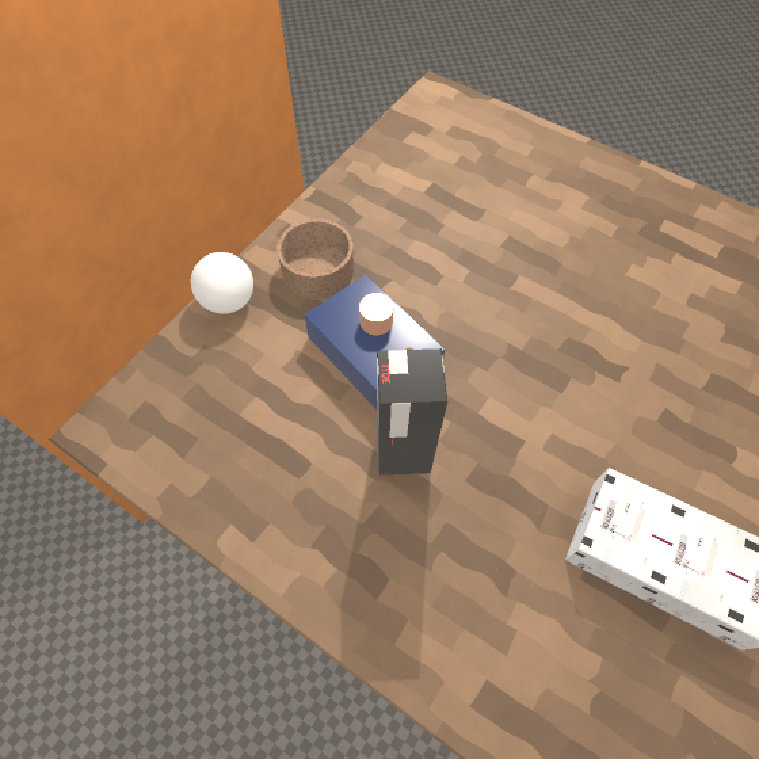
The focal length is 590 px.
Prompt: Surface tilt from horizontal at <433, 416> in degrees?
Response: ~90 deg.

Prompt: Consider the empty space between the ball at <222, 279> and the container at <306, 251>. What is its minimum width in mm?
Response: ~34 mm.

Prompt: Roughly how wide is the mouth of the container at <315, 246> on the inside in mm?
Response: ~76 mm.

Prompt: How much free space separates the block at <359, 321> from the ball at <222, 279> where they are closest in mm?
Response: ~72 mm.

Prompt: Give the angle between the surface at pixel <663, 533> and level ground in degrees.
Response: ~0 deg.

